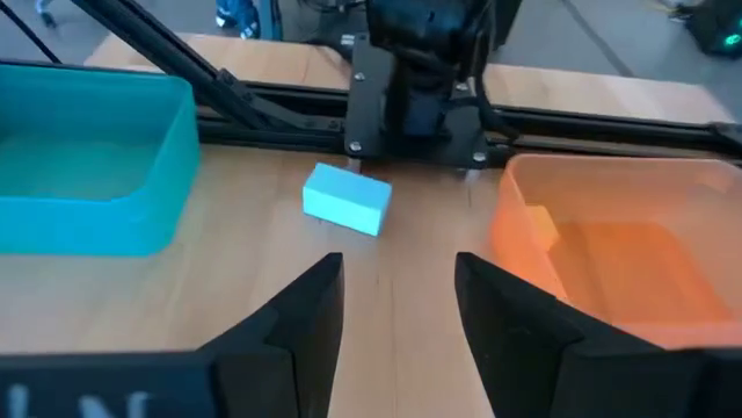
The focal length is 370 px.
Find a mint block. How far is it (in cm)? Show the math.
Position in the image: (346, 197)
Edge pixels: (305, 185), (386, 211)
Size in pixels = sqrt((386 - 305)^2 + (211 - 185)^2) = 85 px
Real size ≈ 6.5 cm
Depth = focal length * real size / size in pixels = 370 * 6.5 / 85 = 28.3 cm
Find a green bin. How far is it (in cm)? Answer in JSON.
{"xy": [94, 164], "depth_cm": 31.0}
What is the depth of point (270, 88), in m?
0.371
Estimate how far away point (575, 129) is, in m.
0.389
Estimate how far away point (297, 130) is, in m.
0.333
